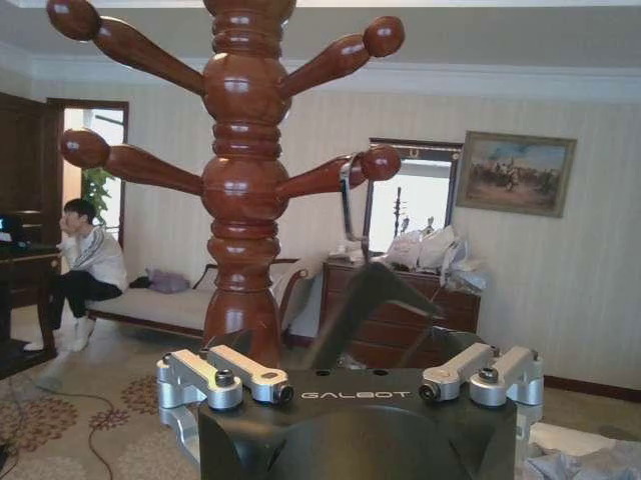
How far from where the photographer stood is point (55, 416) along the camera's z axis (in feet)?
7.185

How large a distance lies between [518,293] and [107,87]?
420.8 cm

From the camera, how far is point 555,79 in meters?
3.010

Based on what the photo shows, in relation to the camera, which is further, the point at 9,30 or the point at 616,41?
the point at 9,30

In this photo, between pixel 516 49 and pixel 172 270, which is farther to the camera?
pixel 172 270

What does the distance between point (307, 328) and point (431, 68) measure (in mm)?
2443

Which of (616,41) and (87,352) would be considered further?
(87,352)

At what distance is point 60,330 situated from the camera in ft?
10.714

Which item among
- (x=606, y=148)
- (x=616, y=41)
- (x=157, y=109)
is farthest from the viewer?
(x=157, y=109)

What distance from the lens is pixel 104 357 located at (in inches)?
116.81

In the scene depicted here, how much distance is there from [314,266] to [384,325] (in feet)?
2.256

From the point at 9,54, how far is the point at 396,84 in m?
3.620

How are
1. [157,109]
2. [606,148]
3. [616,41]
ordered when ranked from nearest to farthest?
1. [616,41]
2. [606,148]
3. [157,109]

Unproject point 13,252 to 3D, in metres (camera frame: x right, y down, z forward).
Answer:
(-1.999, 0.052, 2.518)

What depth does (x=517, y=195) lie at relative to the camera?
3.138m

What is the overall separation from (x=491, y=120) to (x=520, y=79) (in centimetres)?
36.8

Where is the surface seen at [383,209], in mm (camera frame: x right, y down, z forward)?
(506, -296, 3326)

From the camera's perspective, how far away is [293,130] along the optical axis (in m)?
3.468

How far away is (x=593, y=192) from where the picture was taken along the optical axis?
3.026m

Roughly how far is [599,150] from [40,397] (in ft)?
13.827

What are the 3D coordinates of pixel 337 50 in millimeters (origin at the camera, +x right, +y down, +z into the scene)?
(11, -154, 311)

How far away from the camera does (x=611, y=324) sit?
3078mm

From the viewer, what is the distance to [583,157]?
3020 millimetres
